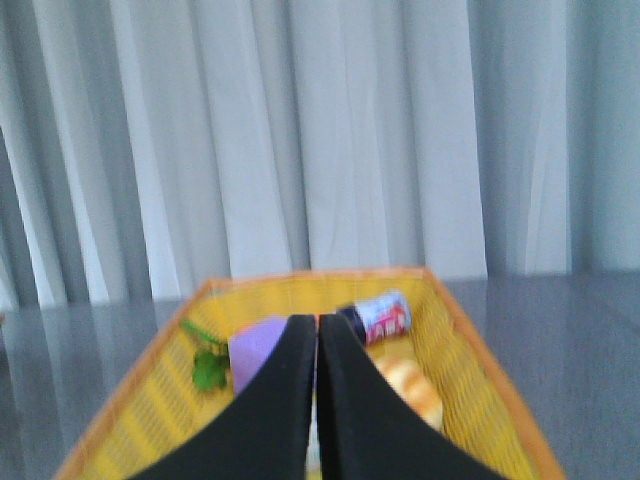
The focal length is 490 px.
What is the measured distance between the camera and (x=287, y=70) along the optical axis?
72.5 cm

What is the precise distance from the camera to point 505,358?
0.519m

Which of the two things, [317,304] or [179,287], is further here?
[179,287]

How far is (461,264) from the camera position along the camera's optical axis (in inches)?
30.48

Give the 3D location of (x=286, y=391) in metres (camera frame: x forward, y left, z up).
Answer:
(0.079, 0.005, -0.026)

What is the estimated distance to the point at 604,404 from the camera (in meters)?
0.429

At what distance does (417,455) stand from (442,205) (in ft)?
2.336

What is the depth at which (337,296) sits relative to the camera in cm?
61.1

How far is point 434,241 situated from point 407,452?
722 mm

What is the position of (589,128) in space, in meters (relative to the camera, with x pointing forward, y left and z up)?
(0.745, -0.409, 0.150)

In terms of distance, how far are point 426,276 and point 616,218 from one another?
0.360m

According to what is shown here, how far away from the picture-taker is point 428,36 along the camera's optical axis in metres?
0.685

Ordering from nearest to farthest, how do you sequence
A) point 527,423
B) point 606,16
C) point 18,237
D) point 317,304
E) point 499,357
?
1. point 527,423
2. point 499,357
3. point 317,304
4. point 606,16
5. point 18,237

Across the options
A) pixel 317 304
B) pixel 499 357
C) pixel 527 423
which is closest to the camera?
pixel 527 423

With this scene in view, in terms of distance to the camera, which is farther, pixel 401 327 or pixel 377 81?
pixel 377 81

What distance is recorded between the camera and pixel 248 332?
46.6 cm

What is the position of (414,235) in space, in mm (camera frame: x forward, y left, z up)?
(789, -157, -11)

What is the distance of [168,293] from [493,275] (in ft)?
1.691

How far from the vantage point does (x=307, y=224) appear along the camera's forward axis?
2.550 ft

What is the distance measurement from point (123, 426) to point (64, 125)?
0.529 m

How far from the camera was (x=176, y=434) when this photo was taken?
399 millimetres

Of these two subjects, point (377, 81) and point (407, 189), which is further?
point (407, 189)

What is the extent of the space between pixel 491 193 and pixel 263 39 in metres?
0.415
